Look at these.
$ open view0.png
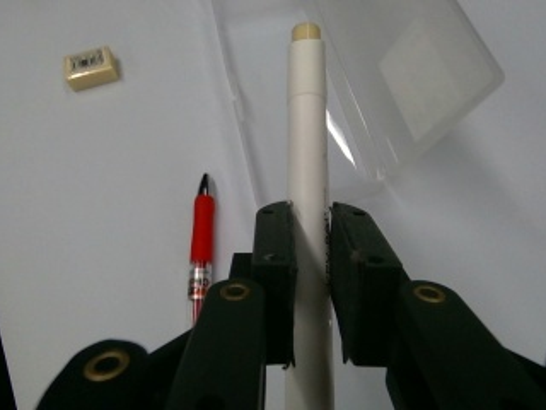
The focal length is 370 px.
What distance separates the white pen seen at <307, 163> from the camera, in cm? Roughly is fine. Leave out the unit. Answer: 9
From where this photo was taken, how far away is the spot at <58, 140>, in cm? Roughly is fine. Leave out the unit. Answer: 24
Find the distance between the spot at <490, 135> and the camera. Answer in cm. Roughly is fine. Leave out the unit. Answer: 23
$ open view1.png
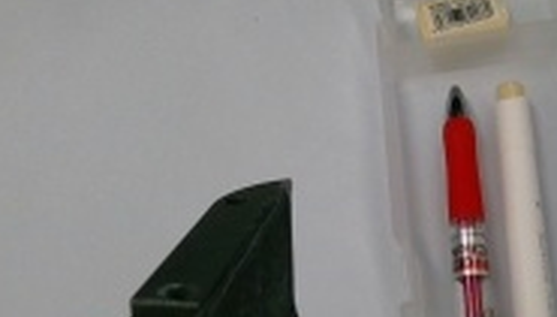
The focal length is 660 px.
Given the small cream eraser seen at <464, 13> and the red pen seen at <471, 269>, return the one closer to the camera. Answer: red pen
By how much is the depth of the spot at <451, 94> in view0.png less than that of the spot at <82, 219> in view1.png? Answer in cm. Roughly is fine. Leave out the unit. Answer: 10
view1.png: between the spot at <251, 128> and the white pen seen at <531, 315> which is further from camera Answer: spot at <251, 128>
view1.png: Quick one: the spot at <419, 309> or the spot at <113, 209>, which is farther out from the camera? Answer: spot at <113, 209>
